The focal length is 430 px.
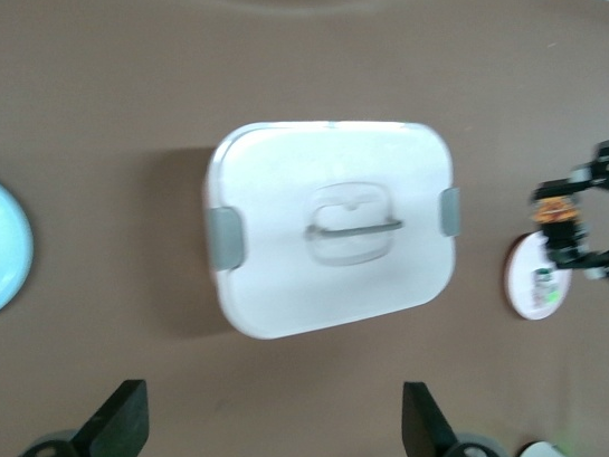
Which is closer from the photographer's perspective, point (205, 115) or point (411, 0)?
point (205, 115)

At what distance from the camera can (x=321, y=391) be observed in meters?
0.686

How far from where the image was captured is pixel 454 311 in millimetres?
810

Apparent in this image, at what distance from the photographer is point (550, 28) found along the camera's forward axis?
35.26 inches

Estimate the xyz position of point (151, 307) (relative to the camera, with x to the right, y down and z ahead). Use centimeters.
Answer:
(-20.2, 10.5, 56.6)

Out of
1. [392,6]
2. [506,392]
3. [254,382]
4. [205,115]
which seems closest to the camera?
[205,115]

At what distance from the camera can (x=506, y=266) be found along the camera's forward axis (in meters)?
0.866

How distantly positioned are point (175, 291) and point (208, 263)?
57mm

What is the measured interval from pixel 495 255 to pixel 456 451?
820 mm

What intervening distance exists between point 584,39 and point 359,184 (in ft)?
2.546

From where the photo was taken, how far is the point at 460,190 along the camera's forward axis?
0.803m

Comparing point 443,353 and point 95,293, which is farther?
point 443,353

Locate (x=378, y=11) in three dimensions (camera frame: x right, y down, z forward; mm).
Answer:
(119, -349, 706)

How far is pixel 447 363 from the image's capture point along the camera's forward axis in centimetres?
80.8

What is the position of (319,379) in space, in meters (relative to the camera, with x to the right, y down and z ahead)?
(0.023, 0.241, 0.684)

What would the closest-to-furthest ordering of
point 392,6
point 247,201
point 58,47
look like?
point 247,201
point 58,47
point 392,6

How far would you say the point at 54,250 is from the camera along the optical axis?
1.686 ft

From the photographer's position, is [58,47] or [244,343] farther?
[244,343]

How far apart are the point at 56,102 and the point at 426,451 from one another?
1.809 ft

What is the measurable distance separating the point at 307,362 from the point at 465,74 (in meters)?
0.583

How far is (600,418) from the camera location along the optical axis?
1047 millimetres

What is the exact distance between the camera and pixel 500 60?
32.84 inches

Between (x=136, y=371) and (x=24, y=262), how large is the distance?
194 mm
